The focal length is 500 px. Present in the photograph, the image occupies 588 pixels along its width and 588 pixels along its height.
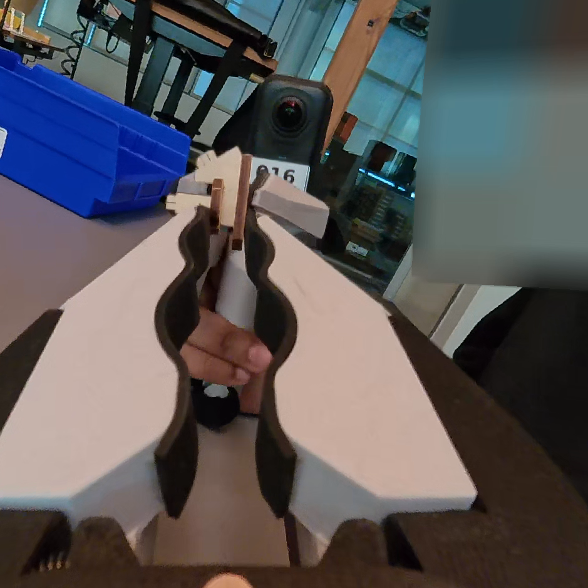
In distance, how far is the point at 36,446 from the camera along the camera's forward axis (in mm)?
68

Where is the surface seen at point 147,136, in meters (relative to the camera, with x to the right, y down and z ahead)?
(-0.200, -0.212, 0.644)

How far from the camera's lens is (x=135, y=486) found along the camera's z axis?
6.7cm

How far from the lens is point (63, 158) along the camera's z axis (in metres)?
0.464

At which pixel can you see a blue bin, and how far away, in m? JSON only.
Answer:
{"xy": [25, 111], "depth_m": 0.455}

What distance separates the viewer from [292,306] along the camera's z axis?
98mm

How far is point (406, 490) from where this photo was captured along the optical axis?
0.226 ft

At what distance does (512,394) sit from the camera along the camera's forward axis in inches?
11.75

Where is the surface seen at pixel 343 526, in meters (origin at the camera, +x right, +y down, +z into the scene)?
(0.005, 0.028, 0.063)

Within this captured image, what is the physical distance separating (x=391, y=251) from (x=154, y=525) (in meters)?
4.958

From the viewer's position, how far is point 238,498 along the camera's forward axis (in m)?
0.242

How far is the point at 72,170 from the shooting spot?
467 mm
